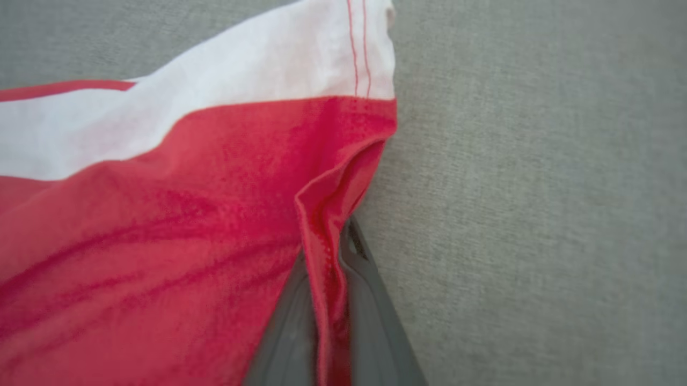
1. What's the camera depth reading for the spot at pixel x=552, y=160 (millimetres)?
106
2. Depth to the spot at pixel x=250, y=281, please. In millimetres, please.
94
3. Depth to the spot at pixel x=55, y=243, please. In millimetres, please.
92
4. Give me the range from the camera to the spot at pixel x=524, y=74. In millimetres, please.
118
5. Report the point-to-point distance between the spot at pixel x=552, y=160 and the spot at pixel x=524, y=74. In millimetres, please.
43
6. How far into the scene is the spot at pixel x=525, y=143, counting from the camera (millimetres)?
108
